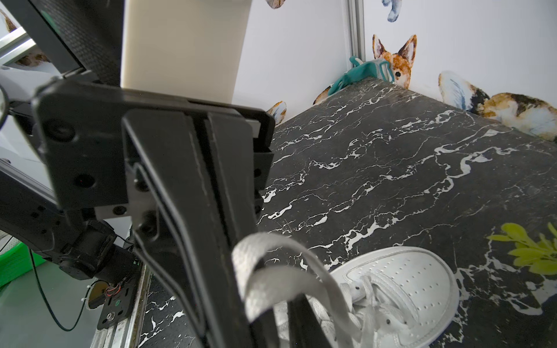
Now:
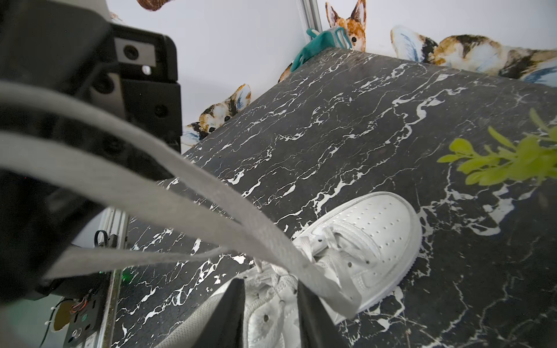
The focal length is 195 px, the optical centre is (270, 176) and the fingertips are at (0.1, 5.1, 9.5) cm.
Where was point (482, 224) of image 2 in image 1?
[523, 302]
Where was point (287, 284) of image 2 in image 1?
[329, 330]
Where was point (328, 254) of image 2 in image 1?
[366, 305]
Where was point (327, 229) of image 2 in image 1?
[365, 278]
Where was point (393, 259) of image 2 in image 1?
[430, 324]
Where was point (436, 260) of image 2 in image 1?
[470, 327]
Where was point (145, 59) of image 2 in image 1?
[253, 133]
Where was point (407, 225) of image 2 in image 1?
[446, 291]
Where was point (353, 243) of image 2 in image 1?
[392, 300]
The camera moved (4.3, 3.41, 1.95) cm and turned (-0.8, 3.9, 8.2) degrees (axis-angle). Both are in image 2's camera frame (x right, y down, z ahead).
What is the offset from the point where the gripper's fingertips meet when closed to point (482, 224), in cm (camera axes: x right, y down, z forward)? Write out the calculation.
In image 1: (523, 302)
Lens distortion: small, but non-square pixels can throw off triangulation
Estimated depth ≈ 20.0 cm
Right of the camera ≈ 21.9 cm
Down from the camera ≈ 4.6 cm
From the fingertips = (right, down, depth) − fingertips = (21.9, 4.6, 20.0) − (0.1, 5.1, 9.5) = (21.8, -0.5, 10.5) cm
Would the fingertips close on that exact spot? no
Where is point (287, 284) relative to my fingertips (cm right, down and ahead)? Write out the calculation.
In image 1: (329, 330)
Lens distortion: small
With the camera's turn undone = (329, 330) rotated by (0.8, -3.9, -8.2) degrees = (335, 314)
Disparity in x = 335 − 287 = 48 px
Pixels from centre = 335 − 270 = 65 px
Depth = (focal length × move right − pixels from centre × move ahead) / disparity = (195 × 4.3 − 65 × 1.95) / 48 = (838.5 − 126.75) / 48 = 711.75 / 48 = 14.8 cm
Right of the camera ≈ 1.3 cm
Down from the camera ≈ 7.6 cm
From the fingertips = (right, down, depth) − fingertips = (1.3, 7.6, 14.8) − (0.1, 5.1, 9.5) = (1.2, 2.5, 5.3) cm
Would the fingertips close on that exact spot? no
